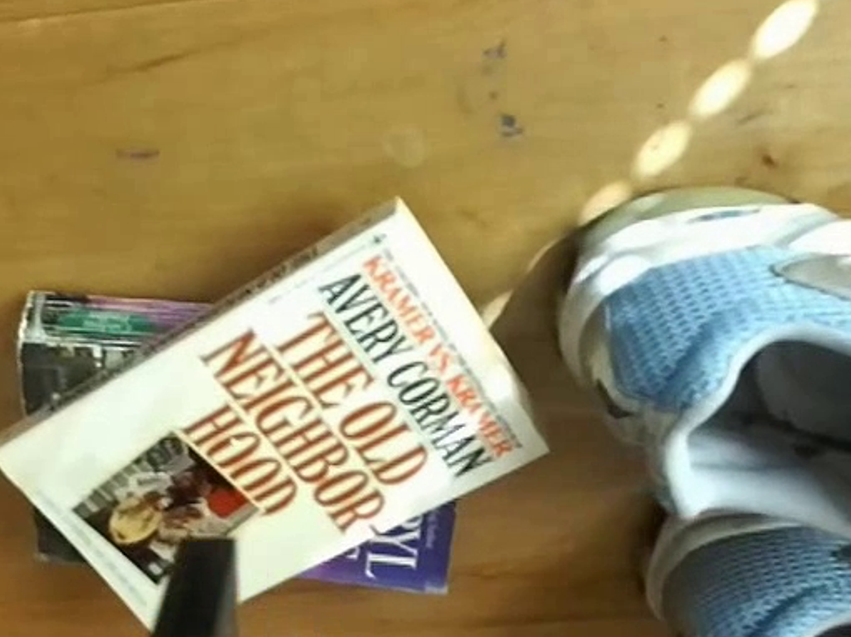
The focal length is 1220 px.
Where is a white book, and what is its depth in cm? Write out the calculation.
Pixel: (316, 417)
Edge pixels: (83, 556), (479, 319)
Span in pixels = √((479 - 83)² + (556 - 319)²) = 462 px
True span ≈ 17.9 cm
Distance = focal length × true span / span in pixels = 1220 × 17.9 / 462 = 47.3 cm
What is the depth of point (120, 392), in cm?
43.4
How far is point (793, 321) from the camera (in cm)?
37.3
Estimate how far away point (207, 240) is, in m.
0.450
